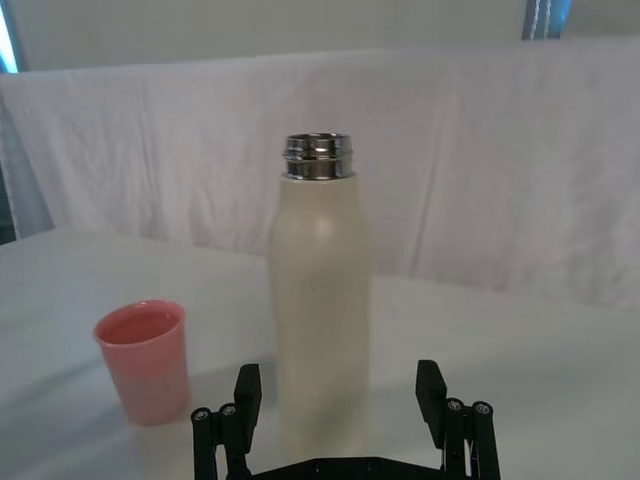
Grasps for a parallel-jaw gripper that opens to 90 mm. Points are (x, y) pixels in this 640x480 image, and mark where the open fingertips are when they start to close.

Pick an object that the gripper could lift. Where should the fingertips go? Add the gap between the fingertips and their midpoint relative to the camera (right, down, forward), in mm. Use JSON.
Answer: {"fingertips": [[85, 371], [202, 336]], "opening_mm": 90, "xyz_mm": [-144, 87, 320]}

